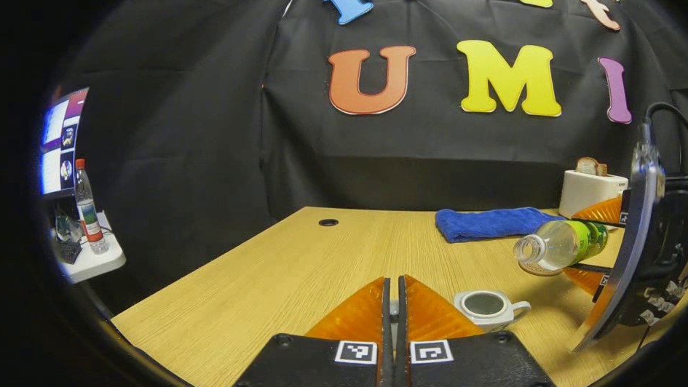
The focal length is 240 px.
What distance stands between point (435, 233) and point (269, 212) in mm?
613

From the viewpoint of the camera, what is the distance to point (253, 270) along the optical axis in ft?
1.153

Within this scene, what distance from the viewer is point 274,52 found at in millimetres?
772

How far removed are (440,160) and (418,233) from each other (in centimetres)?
27.0

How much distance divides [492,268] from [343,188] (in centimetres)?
53.3

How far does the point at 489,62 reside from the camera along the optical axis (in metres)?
0.511

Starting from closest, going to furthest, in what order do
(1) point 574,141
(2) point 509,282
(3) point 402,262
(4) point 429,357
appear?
1. (4) point 429,357
2. (2) point 509,282
3. (3) point 402,262
4. (1) point 574,141

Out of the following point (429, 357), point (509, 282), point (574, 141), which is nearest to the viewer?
point (429, 357)

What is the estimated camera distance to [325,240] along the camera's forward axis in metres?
0.484

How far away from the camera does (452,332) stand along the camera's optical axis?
0.076 meters

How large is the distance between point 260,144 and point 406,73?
0.588 metres

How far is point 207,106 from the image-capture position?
623 mm

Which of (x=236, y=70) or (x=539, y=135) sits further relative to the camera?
(x=236, y=70)

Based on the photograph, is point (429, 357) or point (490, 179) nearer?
point (429, 357)

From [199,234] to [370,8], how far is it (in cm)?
110.7

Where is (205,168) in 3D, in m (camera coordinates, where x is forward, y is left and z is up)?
(0.654, 0.455, 0.083)

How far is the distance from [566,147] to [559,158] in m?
0.051

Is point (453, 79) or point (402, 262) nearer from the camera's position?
point (402, 262)

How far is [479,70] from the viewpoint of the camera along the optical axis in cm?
53.3

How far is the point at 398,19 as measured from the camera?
60.8cm

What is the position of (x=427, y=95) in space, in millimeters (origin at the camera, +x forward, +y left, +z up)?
(616, -243, 341)

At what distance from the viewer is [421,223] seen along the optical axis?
22.10 inches

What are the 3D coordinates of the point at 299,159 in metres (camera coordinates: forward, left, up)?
(0.807, 0.160, 0.133)
